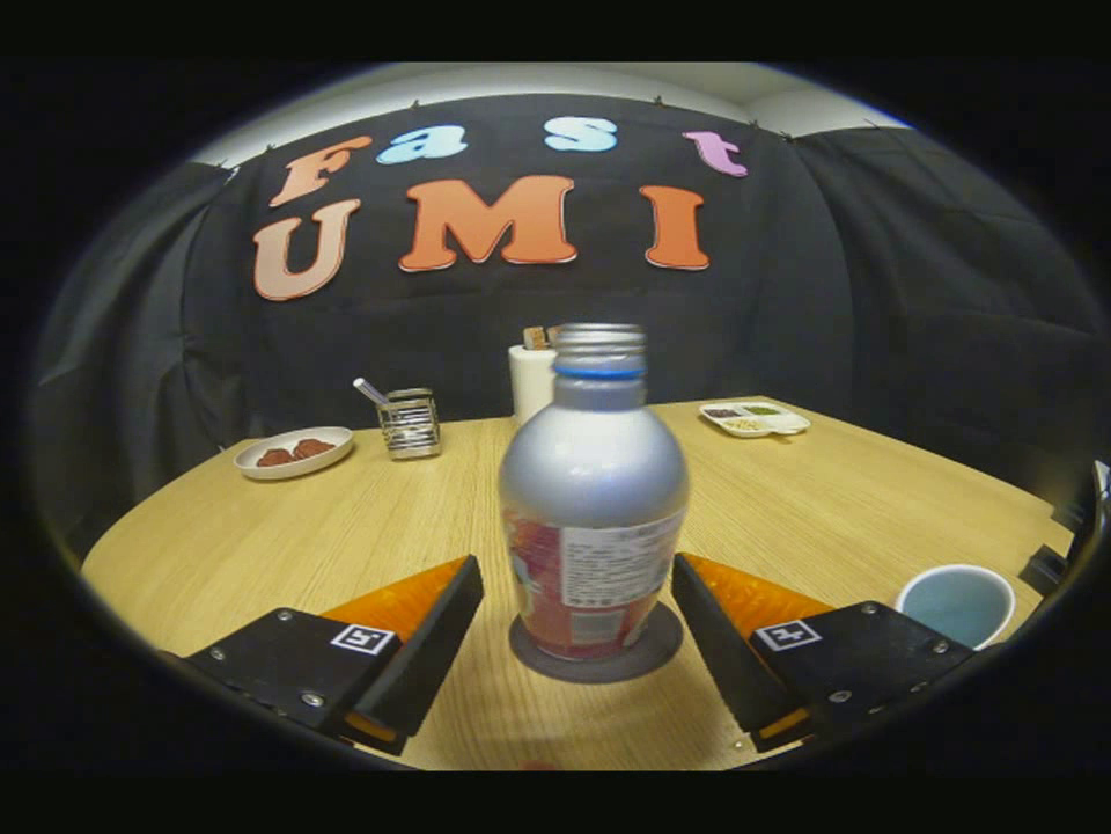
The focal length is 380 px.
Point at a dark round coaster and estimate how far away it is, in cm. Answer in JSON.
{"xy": [596, 671], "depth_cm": 14.5}
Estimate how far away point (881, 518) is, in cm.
23.6
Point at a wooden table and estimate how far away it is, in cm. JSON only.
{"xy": [278, 544], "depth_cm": 24.9}
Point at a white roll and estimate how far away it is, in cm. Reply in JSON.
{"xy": [531, 380], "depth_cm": 47.2}
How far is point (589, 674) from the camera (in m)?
0.144
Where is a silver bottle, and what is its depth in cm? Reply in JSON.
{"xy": [593, 498], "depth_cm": 10.7}
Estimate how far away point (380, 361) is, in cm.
66.5
